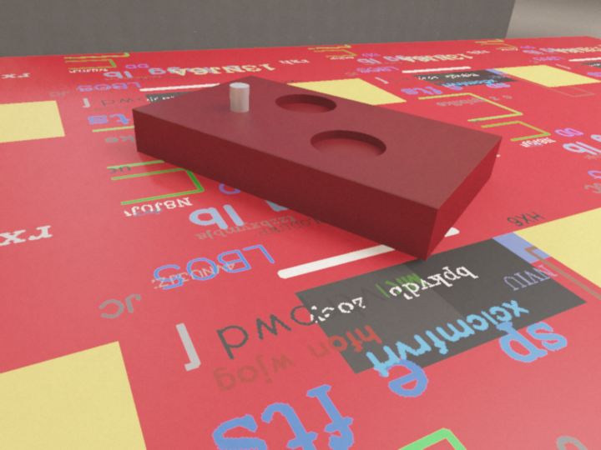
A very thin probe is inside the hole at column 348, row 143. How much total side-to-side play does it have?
41 mm

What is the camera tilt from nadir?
59°

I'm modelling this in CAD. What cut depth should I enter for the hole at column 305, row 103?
6 mm

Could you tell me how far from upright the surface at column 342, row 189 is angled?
0°

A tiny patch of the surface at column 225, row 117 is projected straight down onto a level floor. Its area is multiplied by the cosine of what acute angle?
0°

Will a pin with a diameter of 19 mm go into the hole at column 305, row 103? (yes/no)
yes

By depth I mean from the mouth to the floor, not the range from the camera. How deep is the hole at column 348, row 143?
5 mm

